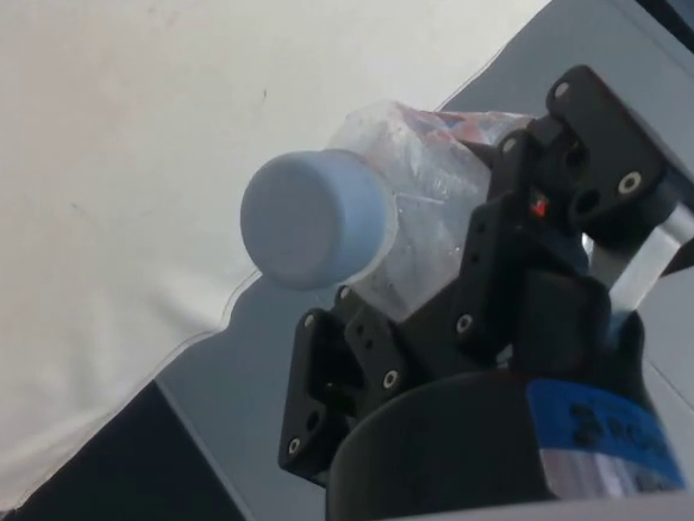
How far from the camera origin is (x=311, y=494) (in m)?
1.402

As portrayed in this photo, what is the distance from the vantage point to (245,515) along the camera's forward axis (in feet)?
4.707

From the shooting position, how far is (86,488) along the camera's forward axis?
1.346 meters

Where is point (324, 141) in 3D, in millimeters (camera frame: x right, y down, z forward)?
(-21, -111, 678)

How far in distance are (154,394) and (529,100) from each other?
36.43 inches

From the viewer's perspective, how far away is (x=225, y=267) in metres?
0.756

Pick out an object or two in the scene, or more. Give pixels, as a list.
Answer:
- clear plastic bottle (421,236)

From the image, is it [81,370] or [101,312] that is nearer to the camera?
[101,312]

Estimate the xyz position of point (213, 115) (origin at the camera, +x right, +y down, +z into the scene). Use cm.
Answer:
(-9.8, -10.6, 53.4)

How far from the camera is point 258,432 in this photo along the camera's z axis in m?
1.444

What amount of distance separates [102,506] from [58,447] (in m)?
0.566

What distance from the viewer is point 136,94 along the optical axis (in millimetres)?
464

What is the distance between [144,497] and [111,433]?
0.140 metres

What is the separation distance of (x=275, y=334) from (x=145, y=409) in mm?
313

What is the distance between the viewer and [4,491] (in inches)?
33.68

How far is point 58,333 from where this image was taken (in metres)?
0.642

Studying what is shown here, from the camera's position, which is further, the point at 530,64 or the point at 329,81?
the point at 530,64

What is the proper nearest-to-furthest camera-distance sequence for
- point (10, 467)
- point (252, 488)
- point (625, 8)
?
point (10, 467) → point (625, 8) → point (252, 488)
